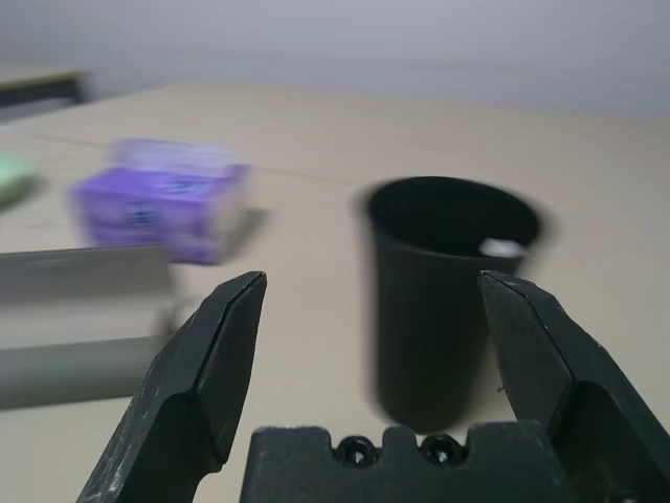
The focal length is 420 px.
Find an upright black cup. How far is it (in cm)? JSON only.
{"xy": [444, 304], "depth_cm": 17.3}
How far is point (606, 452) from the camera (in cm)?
7.2
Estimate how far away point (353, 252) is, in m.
0.377
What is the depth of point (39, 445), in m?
0.209
